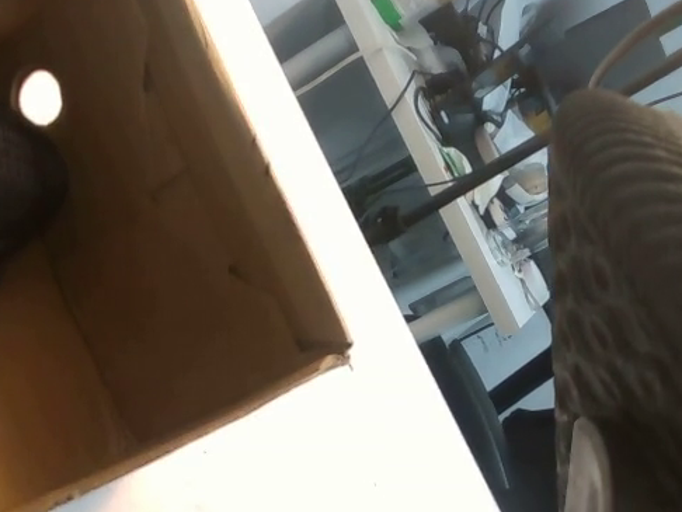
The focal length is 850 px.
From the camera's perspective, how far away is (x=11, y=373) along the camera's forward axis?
367 mm

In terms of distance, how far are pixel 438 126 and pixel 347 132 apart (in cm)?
18.1

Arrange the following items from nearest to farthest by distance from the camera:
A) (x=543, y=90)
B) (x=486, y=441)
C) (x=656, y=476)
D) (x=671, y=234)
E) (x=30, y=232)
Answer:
1. (x=656, y=476)
2. (x=671, y=234)
3. (x=30, y=232)
4. (x=486, y=441)
5. (x=543, y=90)

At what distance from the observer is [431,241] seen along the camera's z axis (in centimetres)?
248.0

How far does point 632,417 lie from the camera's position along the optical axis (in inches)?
4.11

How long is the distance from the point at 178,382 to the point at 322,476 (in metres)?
0.191

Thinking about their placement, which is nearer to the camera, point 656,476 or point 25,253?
point 656,476

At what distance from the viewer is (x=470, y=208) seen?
134.8cm

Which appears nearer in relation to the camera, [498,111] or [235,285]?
[235,285]

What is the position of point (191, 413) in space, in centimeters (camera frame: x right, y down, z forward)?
(-6.9, 7.2, 39.2)

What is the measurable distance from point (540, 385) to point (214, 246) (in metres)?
1.590

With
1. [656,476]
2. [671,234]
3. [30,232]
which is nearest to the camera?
[656,476]

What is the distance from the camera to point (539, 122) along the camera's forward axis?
2.075 metres

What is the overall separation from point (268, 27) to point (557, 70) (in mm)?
870

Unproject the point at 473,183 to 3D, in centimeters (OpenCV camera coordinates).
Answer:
(16.3, -9.0, 104.7)

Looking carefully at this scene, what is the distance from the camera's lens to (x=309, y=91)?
1.414 meters

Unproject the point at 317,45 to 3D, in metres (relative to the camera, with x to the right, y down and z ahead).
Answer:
(-0.037, -0.341, 1.411)

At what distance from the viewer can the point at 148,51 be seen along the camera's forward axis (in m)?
0.382

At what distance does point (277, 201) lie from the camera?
0.367 metres

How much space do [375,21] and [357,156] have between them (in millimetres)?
287

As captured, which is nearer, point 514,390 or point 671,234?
point 671,234

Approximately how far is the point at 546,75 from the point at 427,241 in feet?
2.100

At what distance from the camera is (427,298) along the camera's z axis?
2625 millimetres
